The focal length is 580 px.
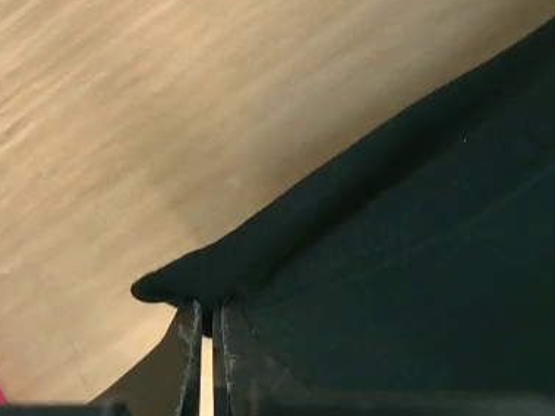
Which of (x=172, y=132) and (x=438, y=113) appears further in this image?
(x=172, y=132)

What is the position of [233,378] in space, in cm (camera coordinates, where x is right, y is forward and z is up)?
(-0.7, 9.1, -2.8)

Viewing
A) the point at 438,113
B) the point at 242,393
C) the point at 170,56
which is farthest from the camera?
the point at 170,56

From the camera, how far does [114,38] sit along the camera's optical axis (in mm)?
355

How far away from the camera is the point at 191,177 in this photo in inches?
14.12

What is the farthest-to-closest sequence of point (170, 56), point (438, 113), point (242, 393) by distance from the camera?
point (170, 56), point (438, 113), point (242, 393)

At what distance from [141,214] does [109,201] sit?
2.2 centimetres

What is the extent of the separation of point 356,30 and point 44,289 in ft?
0.83

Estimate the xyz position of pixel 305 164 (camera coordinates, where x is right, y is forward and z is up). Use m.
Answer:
(0.016, 0.359, 0.026)

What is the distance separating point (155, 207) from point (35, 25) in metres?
0.14

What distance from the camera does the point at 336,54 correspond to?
357 mm

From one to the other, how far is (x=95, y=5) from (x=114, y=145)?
8.7cm

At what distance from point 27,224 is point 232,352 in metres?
0.30

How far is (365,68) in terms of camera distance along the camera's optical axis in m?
0.36

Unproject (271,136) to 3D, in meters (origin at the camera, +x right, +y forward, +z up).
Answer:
(-0.004, 0.358, 0.043)

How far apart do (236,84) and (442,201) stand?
6.82 inches

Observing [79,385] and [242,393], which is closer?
[242,393]

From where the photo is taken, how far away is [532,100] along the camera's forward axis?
0.752ft

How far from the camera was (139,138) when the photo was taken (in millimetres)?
357

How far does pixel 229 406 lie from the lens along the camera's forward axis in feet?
0.27

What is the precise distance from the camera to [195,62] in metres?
0.36

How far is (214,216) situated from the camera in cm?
36.0

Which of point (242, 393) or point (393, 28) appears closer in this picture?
point (242, 393)
